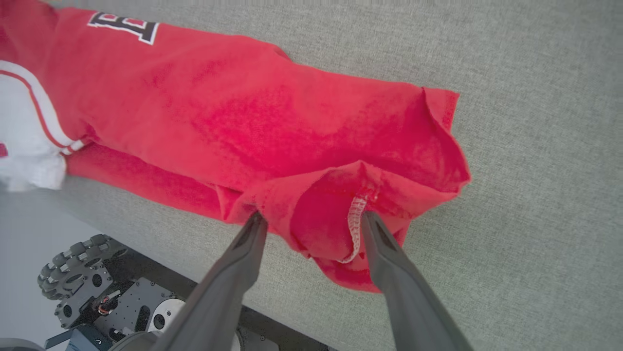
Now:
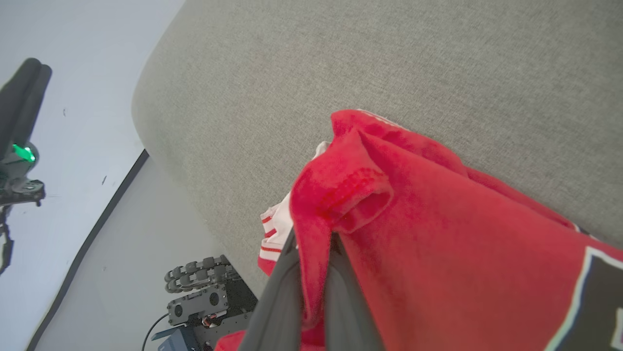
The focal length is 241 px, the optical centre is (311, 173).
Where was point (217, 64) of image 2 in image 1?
out of view
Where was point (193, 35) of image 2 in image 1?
out of view
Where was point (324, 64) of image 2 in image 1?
out of view
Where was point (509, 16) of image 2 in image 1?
out of view
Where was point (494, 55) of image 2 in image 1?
out of view
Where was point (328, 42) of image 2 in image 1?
out of view
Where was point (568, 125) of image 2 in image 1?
out of view
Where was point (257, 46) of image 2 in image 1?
out of view
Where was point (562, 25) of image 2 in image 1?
out of view
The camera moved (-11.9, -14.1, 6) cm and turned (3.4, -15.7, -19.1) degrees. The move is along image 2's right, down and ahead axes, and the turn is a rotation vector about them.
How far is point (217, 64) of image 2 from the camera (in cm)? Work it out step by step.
In image 1: out of view, so can't triangulate
Depth ≈ 29.0 cm
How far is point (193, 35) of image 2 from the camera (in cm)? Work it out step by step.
In image 1: out of view, so can't triangulate
Depth ≈ 33.1 cm
